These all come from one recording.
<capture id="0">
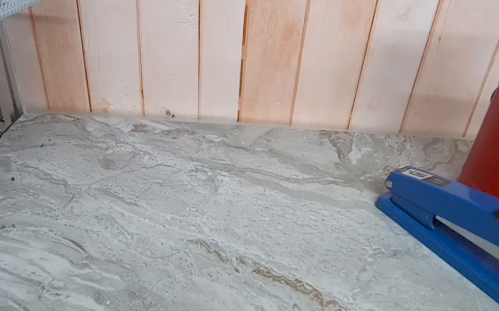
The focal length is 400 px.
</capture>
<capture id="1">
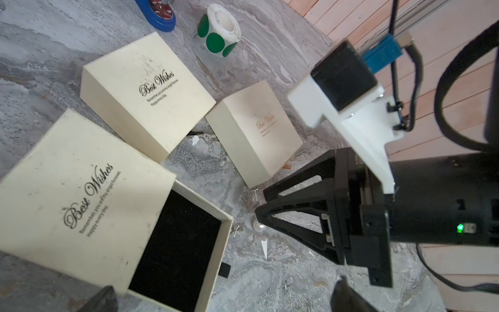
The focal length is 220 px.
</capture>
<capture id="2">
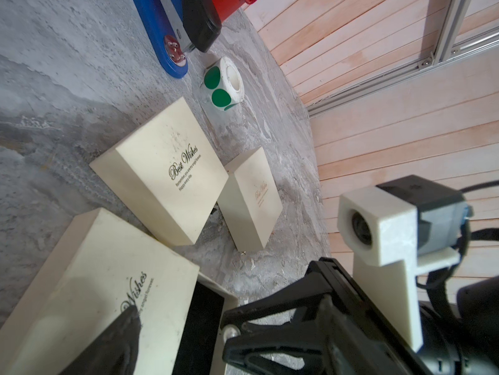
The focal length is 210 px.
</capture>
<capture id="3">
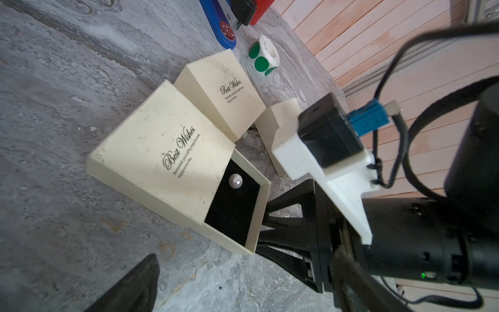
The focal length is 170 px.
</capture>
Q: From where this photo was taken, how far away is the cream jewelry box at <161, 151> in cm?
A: It's 12.0 cm away.
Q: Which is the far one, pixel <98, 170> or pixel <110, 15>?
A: The more distant is pixel <110, 15>.
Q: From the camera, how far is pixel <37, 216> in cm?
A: 9.9 cm, roughly.
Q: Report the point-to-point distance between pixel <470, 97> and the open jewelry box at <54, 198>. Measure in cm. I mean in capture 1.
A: About 83.6 cm.
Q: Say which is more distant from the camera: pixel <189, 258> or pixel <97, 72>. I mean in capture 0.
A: Pixel <97, 72>.
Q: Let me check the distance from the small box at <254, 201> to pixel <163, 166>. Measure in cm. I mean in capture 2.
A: Around 12.5 cm, point to point.
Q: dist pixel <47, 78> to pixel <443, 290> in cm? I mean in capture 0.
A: Around 42.8 cm, point to point.
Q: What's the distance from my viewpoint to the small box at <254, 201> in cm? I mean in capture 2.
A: Approximately 24.0 cm.
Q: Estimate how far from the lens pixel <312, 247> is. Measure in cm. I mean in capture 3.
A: Somewhere near 12.7 cm.
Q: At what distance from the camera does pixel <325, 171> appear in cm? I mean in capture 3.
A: That's 10.2 cm.
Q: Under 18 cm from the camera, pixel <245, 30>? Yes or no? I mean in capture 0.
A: no
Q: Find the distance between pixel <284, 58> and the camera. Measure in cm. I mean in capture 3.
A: I'd say 39.8 cm.
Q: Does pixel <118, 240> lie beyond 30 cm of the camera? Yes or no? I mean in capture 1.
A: no
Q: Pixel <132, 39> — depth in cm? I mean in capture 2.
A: Roughly 17.5 cm.
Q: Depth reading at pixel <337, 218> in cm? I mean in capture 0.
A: Somewhere near 33.6 cm.
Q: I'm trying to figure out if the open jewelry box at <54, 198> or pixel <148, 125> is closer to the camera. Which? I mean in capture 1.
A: The open jewelry box at <54, 198> sits closer.
